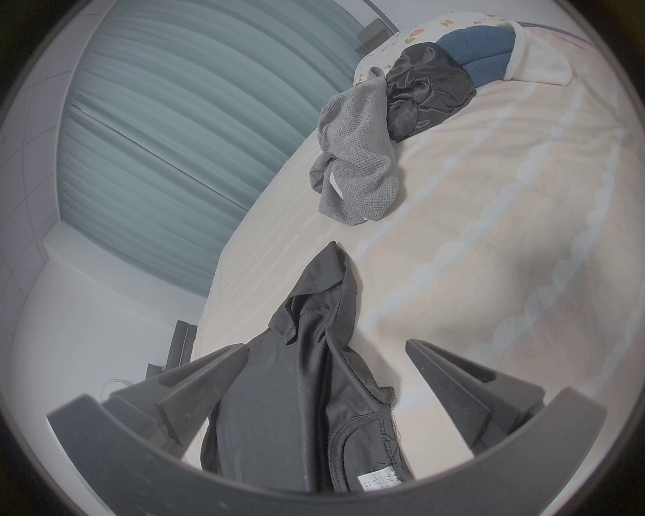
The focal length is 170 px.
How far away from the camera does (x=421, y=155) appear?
0.19 metres

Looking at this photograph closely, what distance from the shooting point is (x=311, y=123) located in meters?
1.06

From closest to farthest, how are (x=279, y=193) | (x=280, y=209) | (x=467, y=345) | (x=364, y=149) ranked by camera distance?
(x=467, y=345) < (x=364, y=149) < (x=280, y=209) < (x=279, y=193)

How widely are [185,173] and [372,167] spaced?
1.62 meters

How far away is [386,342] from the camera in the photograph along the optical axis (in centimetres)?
13.3

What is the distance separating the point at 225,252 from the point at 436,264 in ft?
4.19

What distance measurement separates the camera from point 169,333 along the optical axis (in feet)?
5.75

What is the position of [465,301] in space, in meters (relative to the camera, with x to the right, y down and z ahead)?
(0.104, 0.031, 0.101)

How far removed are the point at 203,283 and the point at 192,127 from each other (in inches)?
72.45

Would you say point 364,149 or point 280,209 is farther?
point 280,209

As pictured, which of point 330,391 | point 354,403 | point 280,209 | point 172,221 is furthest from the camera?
point 172,221

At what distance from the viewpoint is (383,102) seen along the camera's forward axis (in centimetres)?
19.7

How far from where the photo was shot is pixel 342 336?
150 mm

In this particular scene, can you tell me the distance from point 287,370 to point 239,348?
149mm

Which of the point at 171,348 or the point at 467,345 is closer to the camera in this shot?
the point at 467,345

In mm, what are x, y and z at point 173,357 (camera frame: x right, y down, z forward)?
(-1760, 1182, 1492)

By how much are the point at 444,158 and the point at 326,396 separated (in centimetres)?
28.8

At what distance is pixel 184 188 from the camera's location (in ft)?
3.92

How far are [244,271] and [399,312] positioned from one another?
0.51 meters

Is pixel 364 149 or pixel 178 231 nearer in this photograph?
pixel 364 149

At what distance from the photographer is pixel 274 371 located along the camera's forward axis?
0.21 meters

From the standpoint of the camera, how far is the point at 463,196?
5.14 inches

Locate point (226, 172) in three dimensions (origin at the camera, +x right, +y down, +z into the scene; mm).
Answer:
(-766, -691, 1200)
